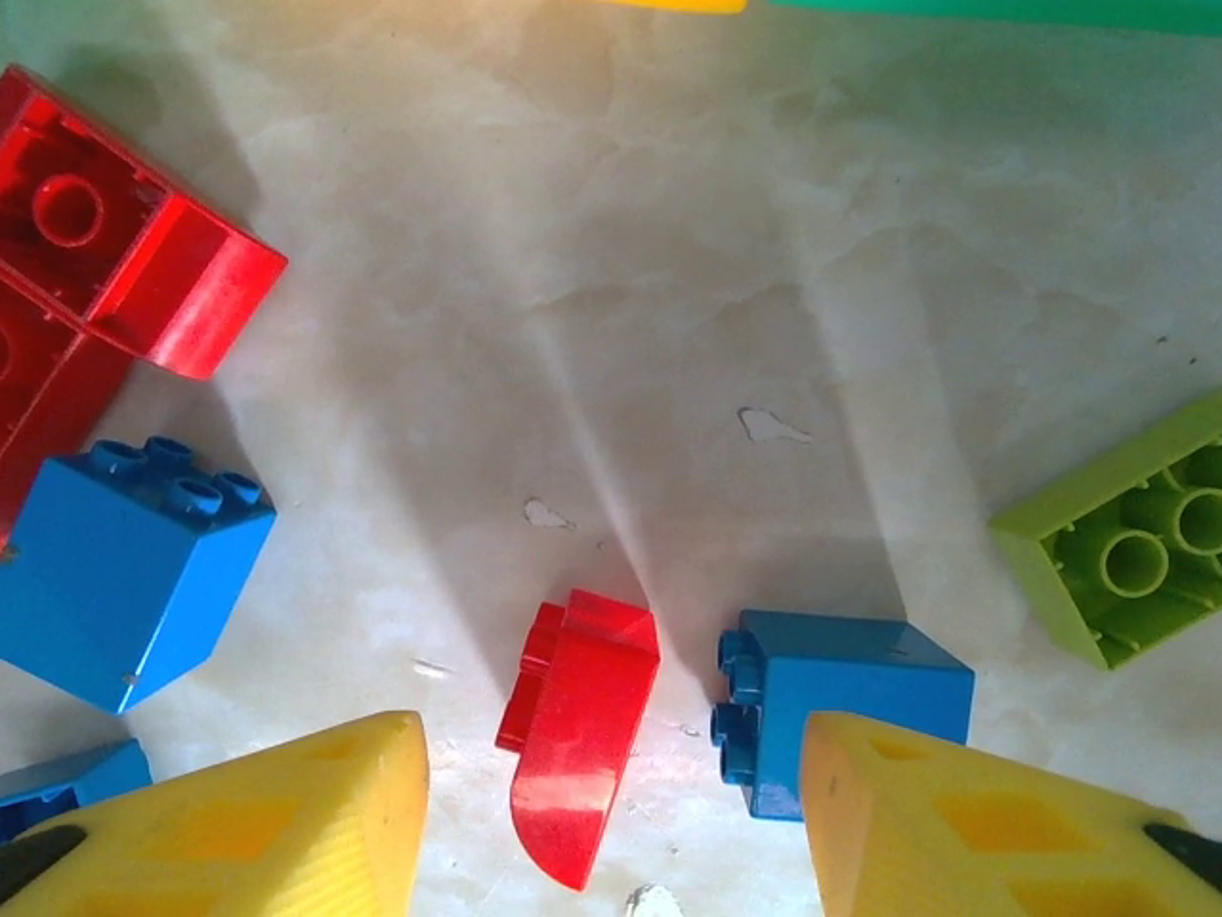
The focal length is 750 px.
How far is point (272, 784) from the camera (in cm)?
7.1
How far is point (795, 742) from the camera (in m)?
0.136
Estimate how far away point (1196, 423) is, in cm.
15.0
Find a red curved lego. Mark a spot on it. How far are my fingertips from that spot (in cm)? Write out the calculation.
Where the fingertips would meet: pixel (616, 750), depth ≈ 9.3 cm
Red curved lego: pixel (579, 755), depth ≈ 13.7 cm
Ahead = object depth − fingertip depth = 13.7 − 9.3 = 4.4 cm
Right of the fingertips ≈ -0.6 cm
Down from the fingertips ≈ 1.7 cm
Distance = √(ahead² + right² + down²) = √(4.4² + (-0.6)² + 1.7²) = 4.8 cm
